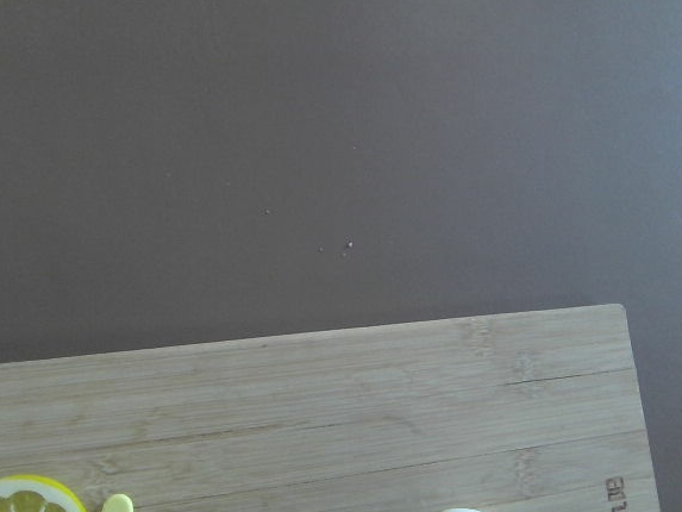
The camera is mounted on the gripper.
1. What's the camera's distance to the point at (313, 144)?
286 millimetres.
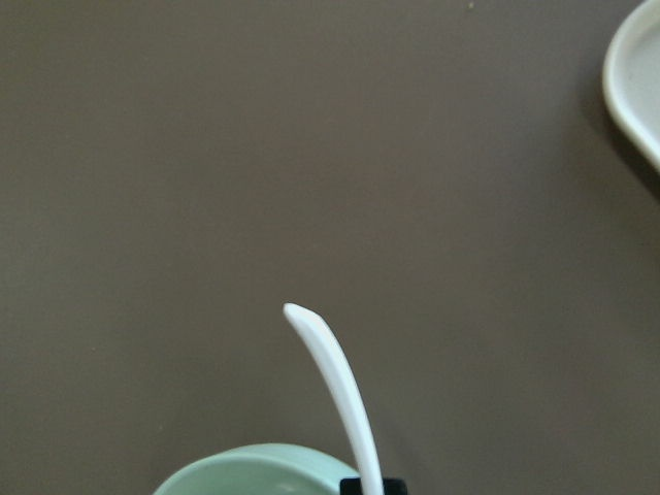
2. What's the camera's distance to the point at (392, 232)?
223 millimetres.
